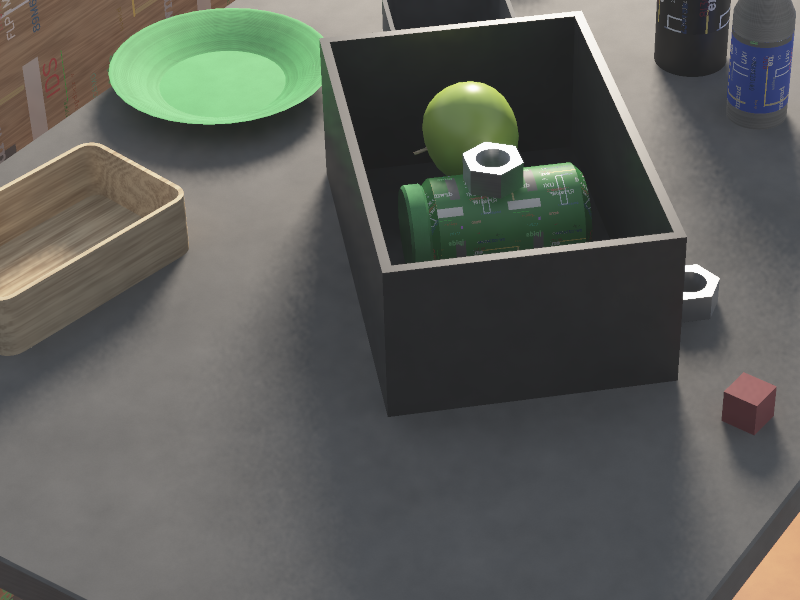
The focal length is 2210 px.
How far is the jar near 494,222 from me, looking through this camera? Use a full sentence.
From the viewpoint of this photo, the jar near 494,222 is 1.56 m away.
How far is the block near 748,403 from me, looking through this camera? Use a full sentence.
From the viewpoint of this photo, the block near 748,403 is 1.45 m away.
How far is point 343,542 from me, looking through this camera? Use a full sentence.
From the viewpoint of this photo, point 343,542 is 1.39 m away.
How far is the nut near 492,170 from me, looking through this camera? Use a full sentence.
From the viewpoint of this photo, the nut near 492,170 is 1.54 m away.
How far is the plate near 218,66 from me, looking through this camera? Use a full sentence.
From the viewpoint of this photo, the plate near 218,66 is 1.84 m away.
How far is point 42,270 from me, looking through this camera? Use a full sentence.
From the viewpoint of this photo, point 42,270 is 1.62 m away.
